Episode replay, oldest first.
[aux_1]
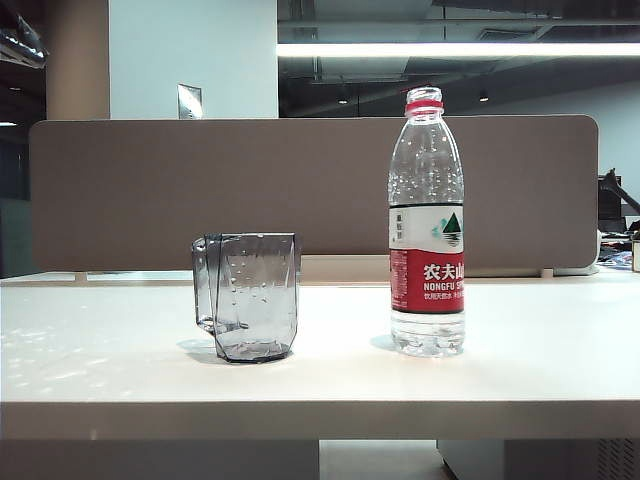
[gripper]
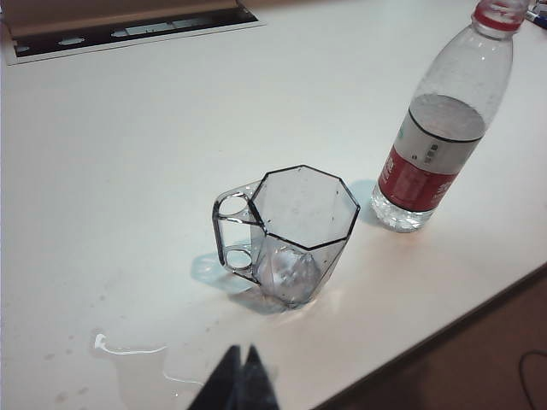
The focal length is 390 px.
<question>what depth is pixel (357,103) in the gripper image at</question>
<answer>559 millimetres</answer>
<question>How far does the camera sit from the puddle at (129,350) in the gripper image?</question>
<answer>305 millimetres</answer>
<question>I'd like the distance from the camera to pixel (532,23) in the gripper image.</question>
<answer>827 millimetres</answer>
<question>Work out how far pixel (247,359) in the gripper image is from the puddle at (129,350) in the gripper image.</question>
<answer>92 millimetres</answer>
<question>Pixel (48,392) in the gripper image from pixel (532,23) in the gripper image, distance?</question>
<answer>1037 millimetres</answer>
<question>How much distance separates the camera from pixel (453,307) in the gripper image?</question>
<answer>361 millimetres</answer>
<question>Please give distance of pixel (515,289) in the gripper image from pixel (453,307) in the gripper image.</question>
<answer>76 millimetres</answer>
